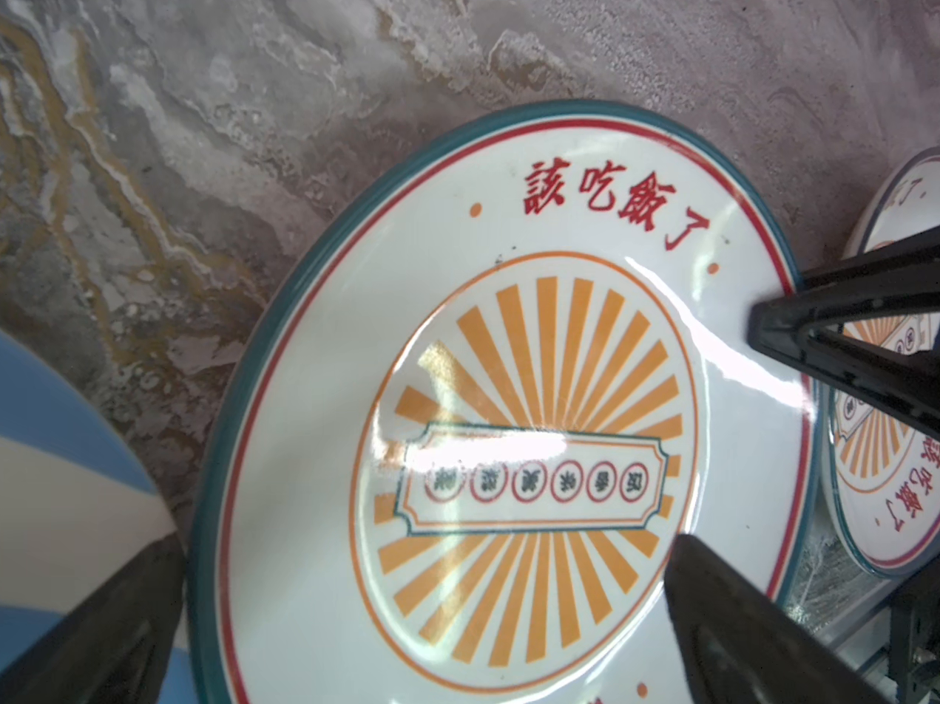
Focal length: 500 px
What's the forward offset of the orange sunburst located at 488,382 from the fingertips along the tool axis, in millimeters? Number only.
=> 51
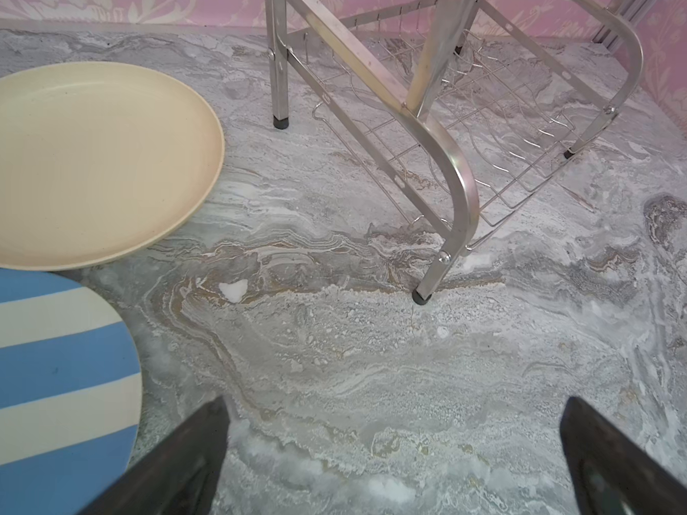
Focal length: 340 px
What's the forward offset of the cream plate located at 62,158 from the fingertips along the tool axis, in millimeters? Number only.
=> 222
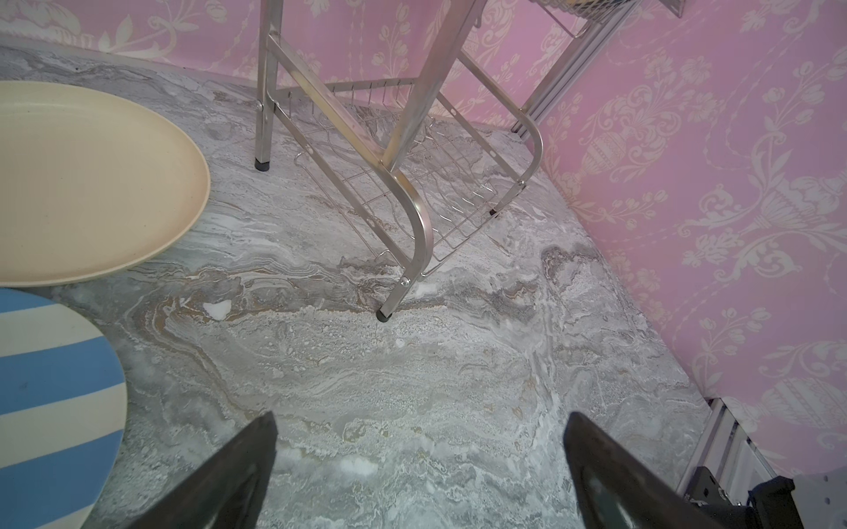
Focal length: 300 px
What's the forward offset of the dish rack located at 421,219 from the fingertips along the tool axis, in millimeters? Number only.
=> 163
